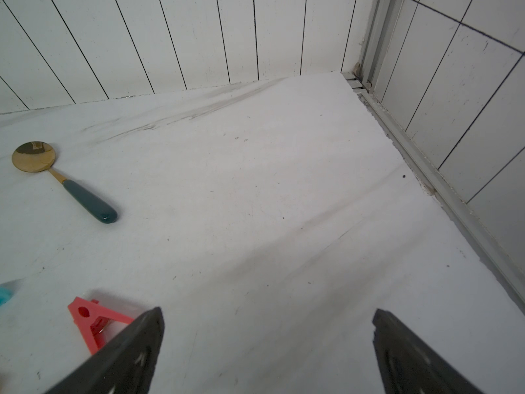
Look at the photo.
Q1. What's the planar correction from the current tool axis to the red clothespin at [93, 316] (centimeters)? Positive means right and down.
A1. (-12.5, 5.1)

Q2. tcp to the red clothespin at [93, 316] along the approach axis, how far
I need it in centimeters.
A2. 4.0

